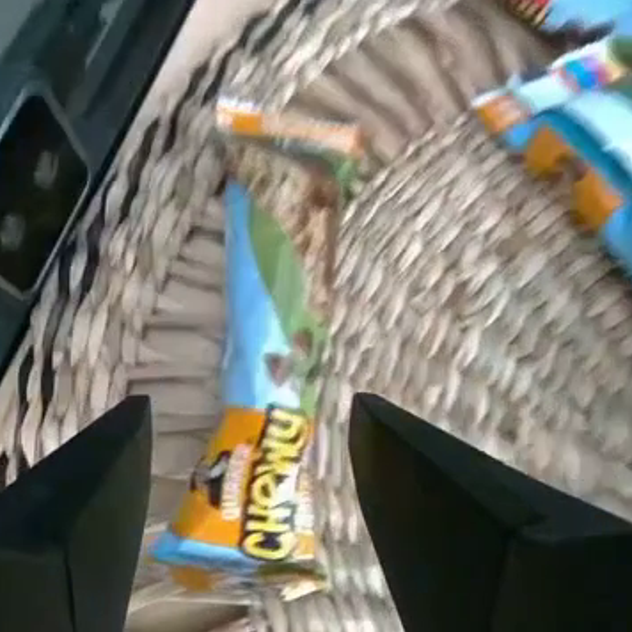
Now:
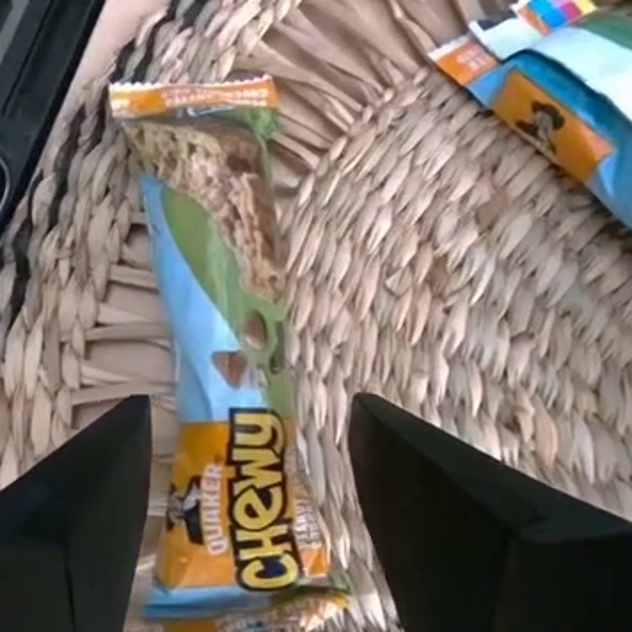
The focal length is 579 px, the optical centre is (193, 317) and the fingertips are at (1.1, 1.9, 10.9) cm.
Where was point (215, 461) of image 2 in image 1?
[247, 442]
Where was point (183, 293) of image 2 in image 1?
[249, 300]
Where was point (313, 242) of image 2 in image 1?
[351, 257]
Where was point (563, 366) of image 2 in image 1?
[561, 388]
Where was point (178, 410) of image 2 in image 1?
[222, 393]
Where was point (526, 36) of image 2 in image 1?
[558, 95]
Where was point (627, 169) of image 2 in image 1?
out of view
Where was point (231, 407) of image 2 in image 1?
[271, 402]
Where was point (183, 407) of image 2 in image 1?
[229, 391]
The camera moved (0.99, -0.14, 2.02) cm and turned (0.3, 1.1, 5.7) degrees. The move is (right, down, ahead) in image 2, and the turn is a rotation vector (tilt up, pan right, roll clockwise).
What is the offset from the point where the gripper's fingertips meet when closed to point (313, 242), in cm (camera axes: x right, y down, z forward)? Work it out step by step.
Same point in image 1: (351, 257)
Lens distortion: small
Corrected for the turn = (351, 257) rotated by (-0.3, -1.1, -5.7) degrees = (333, 246)
Shift in x = 333 − 313 = 20 px
Pixels from centre = 333 − 193 = 140 px
Depth = (focal length × move right − pixels from centre × move ahead) ÷ shift = (579 × 0.99 − 140 × 2.02) ÷ 20 = (573.21 − 282.8) ÷ 20 = 290.41 ÷ 20 = 14.5 cm
Right of the camera = (x − centre x) × depth ÷ focal length = (313 − 193) × 14.5 ÷ 579 = 3.0 cm
Down from the camera = (y − centre y) × depth ÷ focal length = (242 − 317) × 14.5 ÷ 579 = -1.9 cm
Offset = (right, down, depth) − fingertips = (3.0, -1.9, 14.5) − (1.1, 1.9, 10.9) = (1.9, -3.8, 3.6) cm
Would closing now pinch that exact spot? no
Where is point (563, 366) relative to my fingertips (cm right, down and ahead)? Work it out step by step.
Same point in image 1: (561, 388)
Lens distortion: small
Corrected for the turn = (561, 388) rotated by (-0.3, -1.1, -5.7) degrees = (551, 354)
Shift in x = 551 − 563 = -12 px
Pixels from centre = 551 − 193 = 358 px
Depth = (focal length × move right − pixels from centre × move ahead) ÷ shift = (579 × 0.99 − 358 × 2.02) ÷ (-12) = (573.21 − 723.16) ÷ (-12) = -149.95 ÷ (-12) = 12.5 cm
Right of the camera = (x − centre x) × depth ÷ focal length = (563 − 193) × 12.5 ÷ 579 = 8.0 cm
Down from the camera = (y − centre y) × depth ÷ focal length = (366 − 317) × 12.5 ÷ 579 = 1.1 cm
Offset = (right, down, depth) − fingertips = (8.0, 1.1, 12.5) − (1.1, 1.9, 10.9) = (6.9, -0.8, 1.6) cm
Would closing now pinch that exact spot? no
